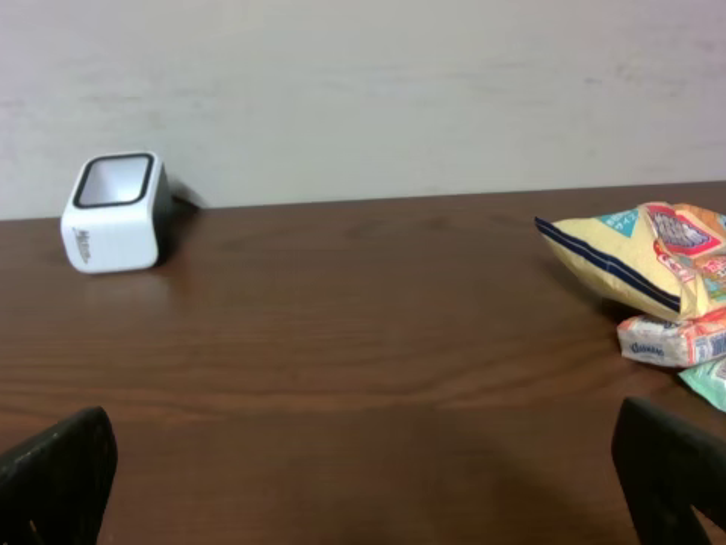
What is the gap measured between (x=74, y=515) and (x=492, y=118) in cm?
55.2

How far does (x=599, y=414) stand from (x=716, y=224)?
209 mm

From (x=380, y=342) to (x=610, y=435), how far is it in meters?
0.165

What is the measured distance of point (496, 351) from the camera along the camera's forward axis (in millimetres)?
368

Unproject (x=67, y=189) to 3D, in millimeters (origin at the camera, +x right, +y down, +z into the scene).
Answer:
(-356, -99, 581)

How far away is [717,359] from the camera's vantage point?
1.077 ft

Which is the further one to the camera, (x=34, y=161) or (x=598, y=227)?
(x=34, y=161)

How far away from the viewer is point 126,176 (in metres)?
0.487

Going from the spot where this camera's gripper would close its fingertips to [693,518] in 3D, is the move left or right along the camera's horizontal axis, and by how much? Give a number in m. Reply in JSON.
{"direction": "right", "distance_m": 0.055}

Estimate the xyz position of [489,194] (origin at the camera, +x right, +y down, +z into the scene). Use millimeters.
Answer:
(155, -96, 607)

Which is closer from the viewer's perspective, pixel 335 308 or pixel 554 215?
pixel 335 308

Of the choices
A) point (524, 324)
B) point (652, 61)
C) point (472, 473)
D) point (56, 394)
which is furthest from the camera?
point (652, 61)

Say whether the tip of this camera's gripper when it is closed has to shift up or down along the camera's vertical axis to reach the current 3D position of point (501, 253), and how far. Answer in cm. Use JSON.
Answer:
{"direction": "up", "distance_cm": 5.3}

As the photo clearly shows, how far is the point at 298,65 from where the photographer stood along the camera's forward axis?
516mm

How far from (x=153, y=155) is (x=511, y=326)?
0.391 metres

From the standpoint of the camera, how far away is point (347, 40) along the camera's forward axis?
1.655 ft

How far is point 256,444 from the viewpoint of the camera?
0.301 m

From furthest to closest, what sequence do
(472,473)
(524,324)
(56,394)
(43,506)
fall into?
(524,324)
(56,394)
(472,473)
(43,506)

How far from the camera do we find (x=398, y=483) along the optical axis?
0.277 m

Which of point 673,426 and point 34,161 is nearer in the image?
point 673,426

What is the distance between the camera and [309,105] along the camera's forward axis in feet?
1.761

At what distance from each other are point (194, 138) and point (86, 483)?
1.724 feet

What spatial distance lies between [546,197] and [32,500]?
1.973 feet

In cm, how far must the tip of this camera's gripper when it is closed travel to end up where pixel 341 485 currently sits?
20.1

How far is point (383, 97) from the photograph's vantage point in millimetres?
535

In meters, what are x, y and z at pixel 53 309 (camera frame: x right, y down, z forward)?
(-0.275, 0.033, 0.429)

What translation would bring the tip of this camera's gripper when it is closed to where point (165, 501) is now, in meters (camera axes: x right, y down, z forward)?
(-0.108, 0.093, 0.175)
